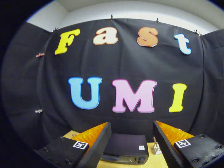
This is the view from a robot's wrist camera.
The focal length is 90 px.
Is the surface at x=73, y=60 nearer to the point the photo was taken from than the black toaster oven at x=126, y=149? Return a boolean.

false

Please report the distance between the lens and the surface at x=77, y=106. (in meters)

0.780 m

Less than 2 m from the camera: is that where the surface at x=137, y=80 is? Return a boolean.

true

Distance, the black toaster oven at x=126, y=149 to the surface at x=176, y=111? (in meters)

0.598 m

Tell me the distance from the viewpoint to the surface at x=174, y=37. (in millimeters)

573 mm

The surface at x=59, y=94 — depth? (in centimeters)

81.2 cm

